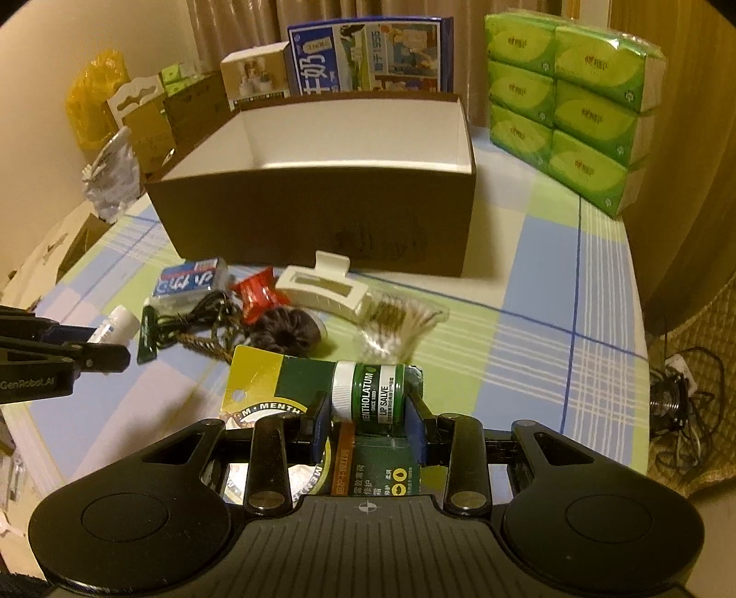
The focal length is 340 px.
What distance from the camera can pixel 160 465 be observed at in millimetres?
60

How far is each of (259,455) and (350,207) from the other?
25.6 cm

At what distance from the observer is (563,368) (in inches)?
10.41

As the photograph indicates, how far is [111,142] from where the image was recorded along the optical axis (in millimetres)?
845

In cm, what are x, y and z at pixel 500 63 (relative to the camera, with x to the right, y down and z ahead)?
(20.7, -39.0, 39.1)

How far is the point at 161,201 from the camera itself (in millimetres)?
315

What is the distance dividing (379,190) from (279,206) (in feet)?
0.317

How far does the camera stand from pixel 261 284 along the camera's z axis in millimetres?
319

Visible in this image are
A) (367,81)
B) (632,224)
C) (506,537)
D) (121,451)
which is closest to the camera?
(506,537)

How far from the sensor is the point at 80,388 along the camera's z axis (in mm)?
282

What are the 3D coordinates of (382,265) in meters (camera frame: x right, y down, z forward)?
(0.016, -0.051, 0.343)

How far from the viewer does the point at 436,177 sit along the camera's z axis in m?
0.253

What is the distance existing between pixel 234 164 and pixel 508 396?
0.494 metres

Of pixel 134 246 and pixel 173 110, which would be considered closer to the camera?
pixel 134 246

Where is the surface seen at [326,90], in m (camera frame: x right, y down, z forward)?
(-0.074, -0.420, 0.535)

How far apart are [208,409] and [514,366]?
0.871ft

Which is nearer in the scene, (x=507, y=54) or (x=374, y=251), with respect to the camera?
(x=374, y=251)

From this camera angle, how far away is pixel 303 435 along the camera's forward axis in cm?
8.9

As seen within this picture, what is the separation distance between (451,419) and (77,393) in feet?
1.321

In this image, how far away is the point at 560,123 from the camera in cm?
37.7

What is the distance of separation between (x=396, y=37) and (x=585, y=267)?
0.445 meters

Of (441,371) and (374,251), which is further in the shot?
(374,251)

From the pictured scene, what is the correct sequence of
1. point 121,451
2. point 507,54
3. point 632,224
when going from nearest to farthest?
point 121,451
point 507,54
point 632,224
